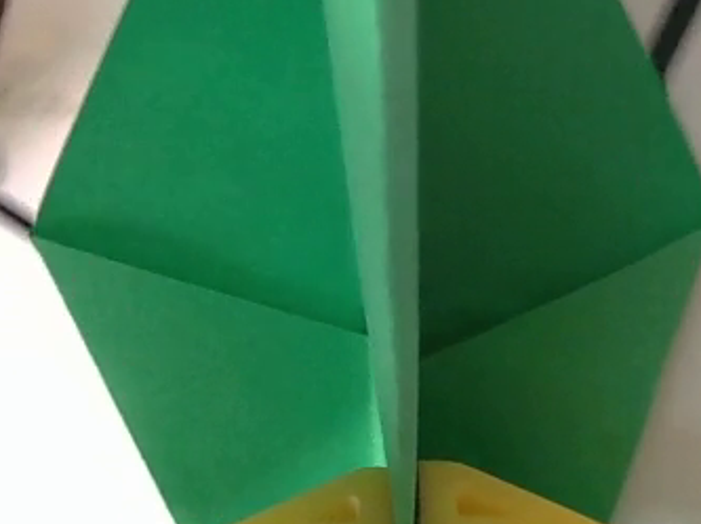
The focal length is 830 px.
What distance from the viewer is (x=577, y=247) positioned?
9.8 cm

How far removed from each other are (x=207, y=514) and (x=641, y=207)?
0.073 m

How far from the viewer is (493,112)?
0.094 metres

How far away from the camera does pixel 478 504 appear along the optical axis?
0.266 feet

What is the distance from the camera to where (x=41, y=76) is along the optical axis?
13.7 cm

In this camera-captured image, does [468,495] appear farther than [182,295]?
No

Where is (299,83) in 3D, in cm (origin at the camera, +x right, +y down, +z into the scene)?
(-0.6, -2.1, 9.8)

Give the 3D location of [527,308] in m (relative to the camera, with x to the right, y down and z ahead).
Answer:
(0.021, 0.005, 0.100)

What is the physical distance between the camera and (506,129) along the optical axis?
9.5 centimetres

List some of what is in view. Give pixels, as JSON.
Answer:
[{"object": "paper plane", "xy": [350, 114]}]

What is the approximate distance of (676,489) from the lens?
0.105m

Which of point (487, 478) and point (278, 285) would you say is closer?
point (487, 478)

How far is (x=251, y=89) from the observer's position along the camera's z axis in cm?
10.0

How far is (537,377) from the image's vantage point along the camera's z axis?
0.332 ft

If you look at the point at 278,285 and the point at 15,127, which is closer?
the point at 278,285

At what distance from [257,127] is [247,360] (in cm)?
3.1

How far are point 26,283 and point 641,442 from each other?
0.339 ft
